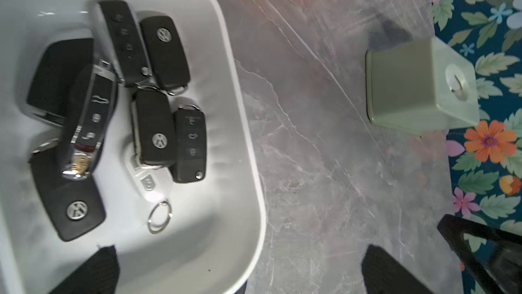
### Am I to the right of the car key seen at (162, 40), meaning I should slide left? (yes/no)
yes

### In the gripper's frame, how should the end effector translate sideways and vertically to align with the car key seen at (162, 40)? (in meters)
0.08 m to the left, 0.04 m up

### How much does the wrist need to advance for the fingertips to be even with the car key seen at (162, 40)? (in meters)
0.18 m

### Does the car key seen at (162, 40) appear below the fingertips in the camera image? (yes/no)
no

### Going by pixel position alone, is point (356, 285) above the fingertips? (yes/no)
no

